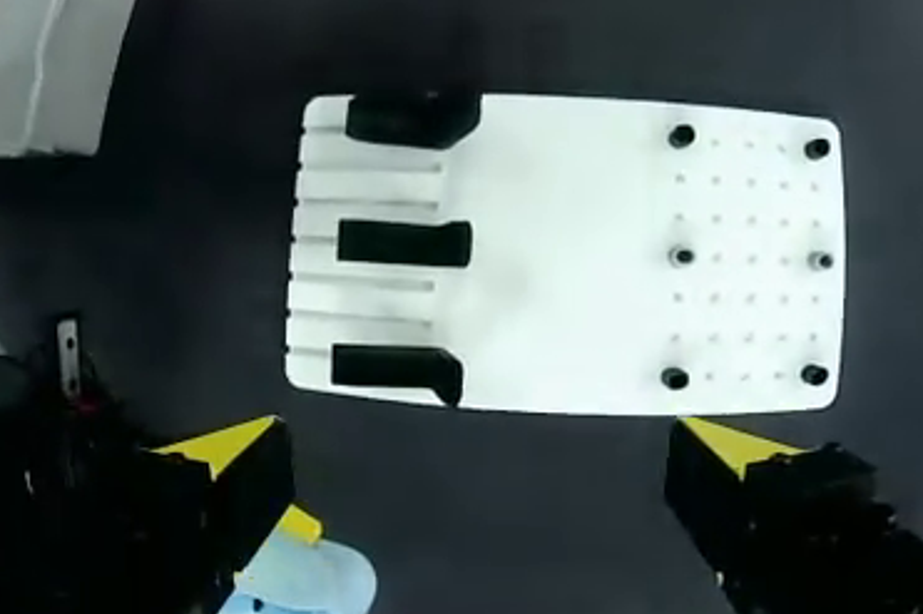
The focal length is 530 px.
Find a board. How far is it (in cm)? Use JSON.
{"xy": [580, 259], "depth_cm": 25.2}
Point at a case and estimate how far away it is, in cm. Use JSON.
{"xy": [307, 600], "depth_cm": 9.6}
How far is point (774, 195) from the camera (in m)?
0.246
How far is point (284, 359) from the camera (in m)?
0.268
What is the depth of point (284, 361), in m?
0.268
